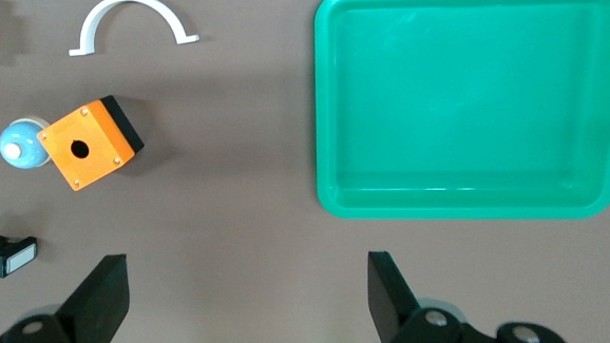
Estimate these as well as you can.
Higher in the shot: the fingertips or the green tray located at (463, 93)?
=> In the shot, the green tray located at (463, 93) appears higher than the fingertips.
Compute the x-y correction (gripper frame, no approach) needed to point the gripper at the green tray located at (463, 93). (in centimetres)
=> Shift 23.0 centimetres right and 4.5 centimetres up.
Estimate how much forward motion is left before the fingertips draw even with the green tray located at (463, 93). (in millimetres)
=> 307 millimetres from the fingertips.
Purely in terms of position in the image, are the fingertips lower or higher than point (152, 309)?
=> In the image, the fingertips appear higher than point (152, 309).
